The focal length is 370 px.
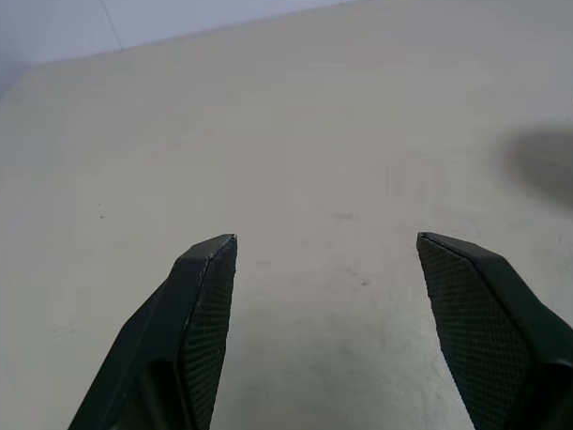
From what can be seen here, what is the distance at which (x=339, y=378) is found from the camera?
14.6 cm

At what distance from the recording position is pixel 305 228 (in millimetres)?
214

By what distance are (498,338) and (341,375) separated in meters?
0.093

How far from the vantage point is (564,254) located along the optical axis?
178mm

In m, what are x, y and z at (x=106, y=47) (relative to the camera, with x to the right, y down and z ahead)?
(-0.265, -0.247, 0.534)

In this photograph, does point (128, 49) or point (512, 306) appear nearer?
point (512, 306)

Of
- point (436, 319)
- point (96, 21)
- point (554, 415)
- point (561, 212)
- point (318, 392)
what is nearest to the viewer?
point (554, 415)

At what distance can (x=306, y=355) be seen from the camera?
154 mm

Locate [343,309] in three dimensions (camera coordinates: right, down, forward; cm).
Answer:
(2.7, 4.4, 17.2)

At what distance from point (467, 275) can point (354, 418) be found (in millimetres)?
85

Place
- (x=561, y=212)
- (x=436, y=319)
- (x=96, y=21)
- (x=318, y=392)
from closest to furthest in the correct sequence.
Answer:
(x=436, y=319)
(x=318, y=392)
(x=561, y=212)
(x=96, y=21)

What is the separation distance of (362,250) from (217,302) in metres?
0.131

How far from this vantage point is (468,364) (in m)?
0.076

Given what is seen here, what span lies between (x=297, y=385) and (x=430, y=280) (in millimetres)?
75

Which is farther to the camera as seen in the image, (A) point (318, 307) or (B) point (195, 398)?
(A) point (318, 307)

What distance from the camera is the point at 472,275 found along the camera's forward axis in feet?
0.245

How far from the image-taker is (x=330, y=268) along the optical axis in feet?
0.627

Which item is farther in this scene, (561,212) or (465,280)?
(561,212)

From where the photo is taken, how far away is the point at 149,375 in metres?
0.058

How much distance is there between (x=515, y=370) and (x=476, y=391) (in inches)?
0.58

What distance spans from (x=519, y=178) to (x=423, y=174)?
5.5cm

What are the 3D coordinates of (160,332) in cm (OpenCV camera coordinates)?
(-2.1, 2.0, 6.2)

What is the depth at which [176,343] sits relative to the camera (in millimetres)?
60
